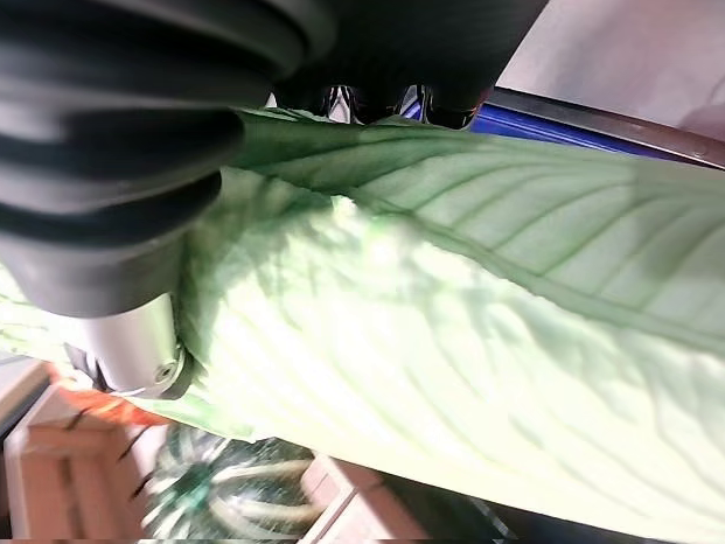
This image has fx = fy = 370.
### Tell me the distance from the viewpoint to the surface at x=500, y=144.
3.2 inches

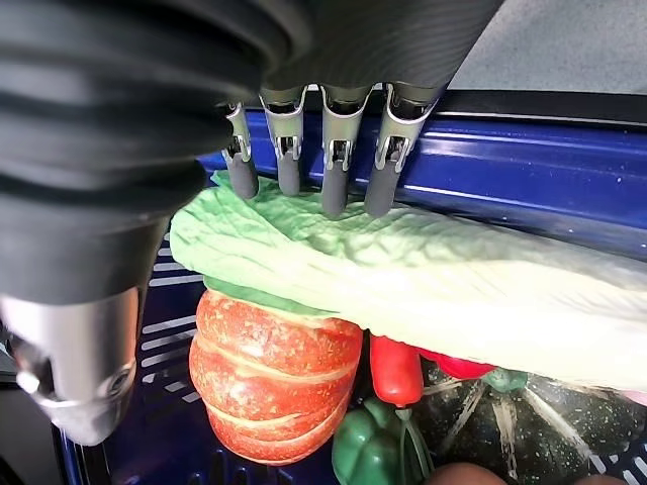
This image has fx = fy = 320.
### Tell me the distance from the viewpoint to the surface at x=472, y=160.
4.4 inches

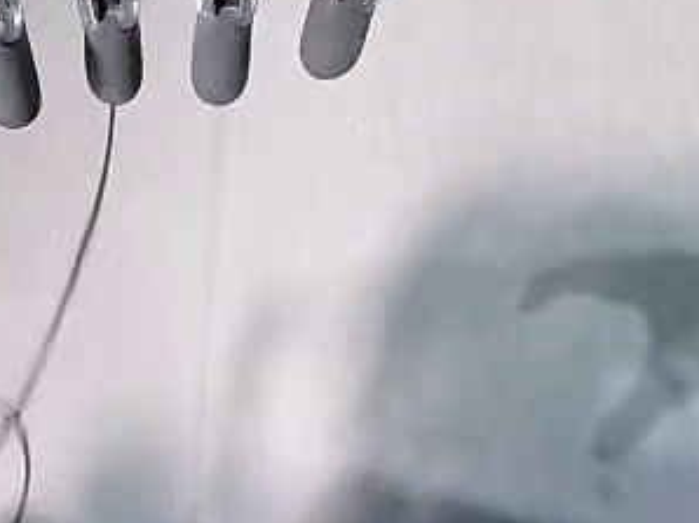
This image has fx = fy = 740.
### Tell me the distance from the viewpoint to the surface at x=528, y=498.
18.1 inches

